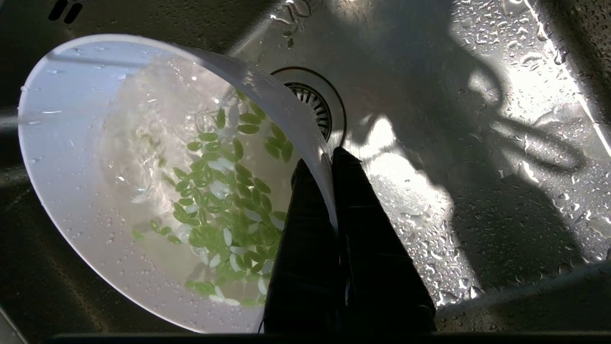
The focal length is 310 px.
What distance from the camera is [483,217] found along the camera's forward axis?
0.943 ft

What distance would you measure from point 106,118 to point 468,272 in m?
0.333

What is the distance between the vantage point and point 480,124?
26.0 centimetres

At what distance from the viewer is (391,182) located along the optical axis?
1.004 feet

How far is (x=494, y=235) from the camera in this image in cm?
28.9

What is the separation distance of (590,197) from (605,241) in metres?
0.045

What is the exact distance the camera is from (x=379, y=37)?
264mm

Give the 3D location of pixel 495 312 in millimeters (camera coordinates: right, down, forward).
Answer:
(184, 134, 295)

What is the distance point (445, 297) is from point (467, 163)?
0.495ft

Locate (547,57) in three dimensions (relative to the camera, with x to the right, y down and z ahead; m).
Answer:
(0.184, -0.089, 0.229)

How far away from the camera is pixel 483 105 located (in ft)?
0.836

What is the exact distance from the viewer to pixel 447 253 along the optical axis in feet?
1.017

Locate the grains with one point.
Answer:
(224, 201)

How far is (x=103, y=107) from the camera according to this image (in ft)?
0.472

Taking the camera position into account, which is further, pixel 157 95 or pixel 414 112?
pixel 414 112

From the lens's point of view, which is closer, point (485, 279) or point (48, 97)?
point (48, 97)

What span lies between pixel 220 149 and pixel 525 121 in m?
0.246
